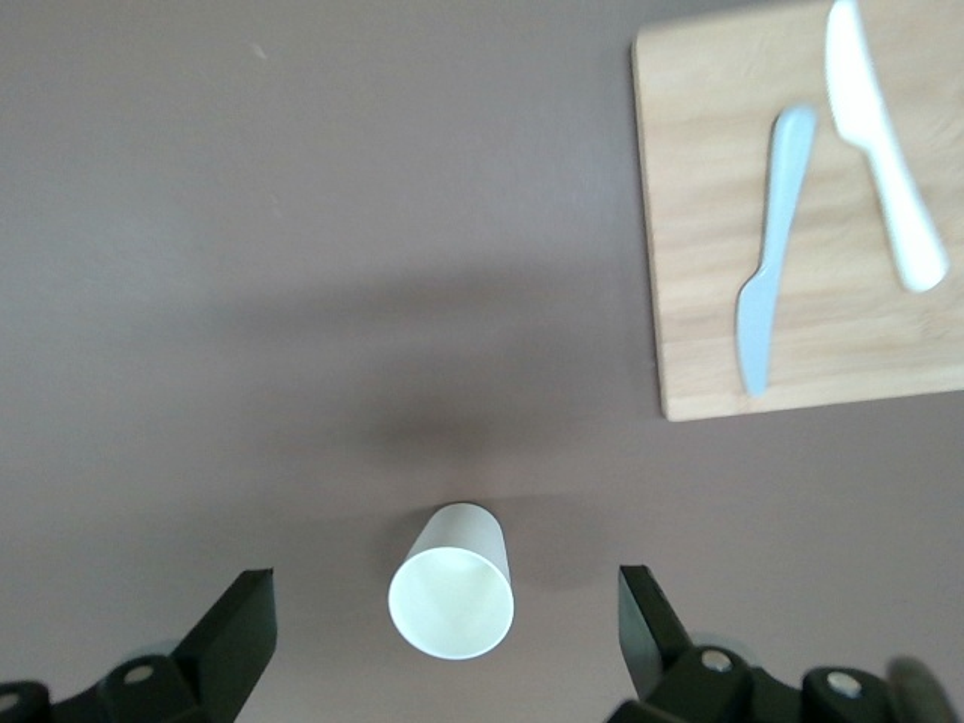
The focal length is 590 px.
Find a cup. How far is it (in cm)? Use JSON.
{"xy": [463, 625], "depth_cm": 37.6}
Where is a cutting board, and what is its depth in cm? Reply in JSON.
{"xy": [854, 338], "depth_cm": 37.0}
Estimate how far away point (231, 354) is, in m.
0.408
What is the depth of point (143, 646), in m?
0.468
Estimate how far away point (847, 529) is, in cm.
40.6
